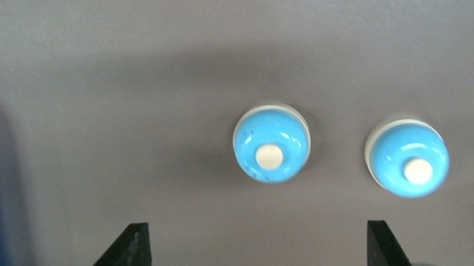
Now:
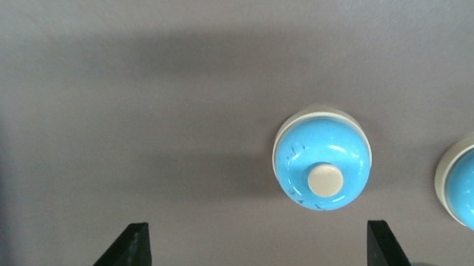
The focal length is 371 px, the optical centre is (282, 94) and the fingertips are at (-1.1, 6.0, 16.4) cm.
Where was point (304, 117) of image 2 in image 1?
[255, 110]
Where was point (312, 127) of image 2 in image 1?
[260, 117]
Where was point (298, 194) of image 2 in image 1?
[251, 169]
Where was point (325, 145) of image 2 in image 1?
[270, 130]
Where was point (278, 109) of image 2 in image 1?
[236, 105]
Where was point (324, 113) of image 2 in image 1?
[271, 106]
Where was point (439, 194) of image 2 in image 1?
[368, 167]
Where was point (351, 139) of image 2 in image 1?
[290, 125]
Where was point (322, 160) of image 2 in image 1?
[267, 141]
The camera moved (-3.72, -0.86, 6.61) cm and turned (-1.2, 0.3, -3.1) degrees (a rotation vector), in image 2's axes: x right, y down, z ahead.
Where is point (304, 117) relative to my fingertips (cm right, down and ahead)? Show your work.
Same point in image 1: (255, 110)
Lens distortion: small
With the camera's turn undone = (255, 110) rotated by (1.2, -0.3, 3.1) degrees = (252, 101)
Shift in x = 252 - 304 = -52 px
Pixels from centre = 252 - 282 = -30 px
Depth = (focal length · move right - pixels from centre · move ahead) / shift = (371 · (-3.72) - (-30) · 6.61) / (-52) = (-1380.12 - (-198.3)) / (-52) = -1181.82 / (-52) = 22.7 cm
Right of the camera = (x - centre x) · depth / focal length = (304 - 282) · 22.7 / 371 = 1.3 cm
Down from the camera = (y - centre y) · depth / focal length = (117 - 94) · 22.7 / 371 = 1.4 cm
From the fingertips = (right, down, depth) - fingertips = (1.3, 1.4, 22.7) - (-1.1, 6.0, 16.4) = (2.4, -4.6, 6.3) cm
If I closed now, would that point be between the fingertips? no
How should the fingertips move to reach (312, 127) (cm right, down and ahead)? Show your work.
Same point in image 1: (260, 117)
Lens distortion: small
With the camera's turn undone = (260, 117) rotated by (1.2, -0.3, 3.1) degrees = (257, 108)
Shift in x = 257 - 312 = -55 px
Pixels from centre = 257 - 282 = -25 px
Depth = (focal length · move right - pixels from centre · move ahead) / shift = (371 · (-3.72) - (-25) · 6.61) / (-55) = (-1380.12 - (-165.25)) / (-55) = -1214.87 / (-55) = 22.1 cm
Right of the camera = (x - centre x) · depth / focal length = (312 - 282) · 22.1 / 371 = 1.8 cm
Down from the camera = (y - centre y) · depth / focal length = (127 - 94) · 22.1 / 371 = 2.0 cm
From the fingertips = (right, down, depth) - fingertips = (1.8, 2.0, 22.1) - (-1.1, 6.0, 16.4) = (2.9, -4.0, 5.7) cm
If I closed now, would that point be between the fingertips? no
